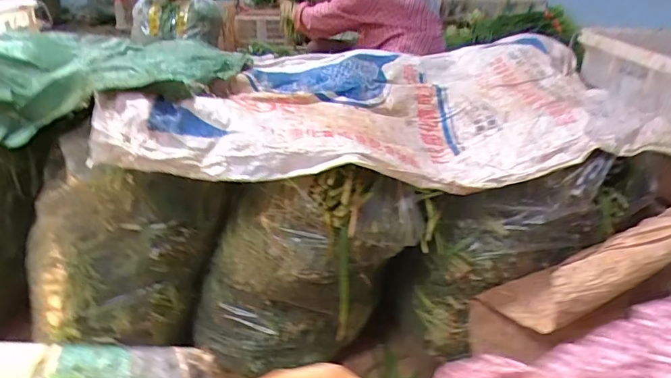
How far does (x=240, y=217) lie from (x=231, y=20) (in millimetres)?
2254

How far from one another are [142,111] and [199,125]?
3.19 inches

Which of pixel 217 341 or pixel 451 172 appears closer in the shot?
pixel 451 172

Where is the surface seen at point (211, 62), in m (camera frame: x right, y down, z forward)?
(-0.245, -0.251, 0.924)

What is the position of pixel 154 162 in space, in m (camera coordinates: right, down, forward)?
(-0.249, -0.037, 0.643)

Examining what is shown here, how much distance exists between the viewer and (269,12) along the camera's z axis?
8.943ft

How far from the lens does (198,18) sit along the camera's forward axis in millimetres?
2503

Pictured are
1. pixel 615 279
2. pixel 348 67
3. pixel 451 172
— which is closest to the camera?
pixel 615 279

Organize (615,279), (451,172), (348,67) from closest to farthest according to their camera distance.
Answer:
(615,279), (451,172), (348,67)

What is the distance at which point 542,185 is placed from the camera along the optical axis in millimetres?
696

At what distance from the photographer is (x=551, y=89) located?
33.18 inches

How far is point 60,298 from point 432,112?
726mm

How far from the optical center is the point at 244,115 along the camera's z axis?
28.23 inches

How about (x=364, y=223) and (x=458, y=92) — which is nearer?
(x=364, y=223)

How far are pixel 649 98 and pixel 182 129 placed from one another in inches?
31.66

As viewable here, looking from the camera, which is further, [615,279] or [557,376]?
[615,279]

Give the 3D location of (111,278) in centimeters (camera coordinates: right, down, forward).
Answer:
(-37.7, 15.1, 78.6)

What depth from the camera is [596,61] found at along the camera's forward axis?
101.2 centimetres

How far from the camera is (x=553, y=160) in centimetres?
68.2

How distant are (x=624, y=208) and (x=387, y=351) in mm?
535

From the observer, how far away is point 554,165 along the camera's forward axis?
0.679 metres

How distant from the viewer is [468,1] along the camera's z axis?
2.654 meters

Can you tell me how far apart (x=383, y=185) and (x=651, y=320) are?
16.22 inches
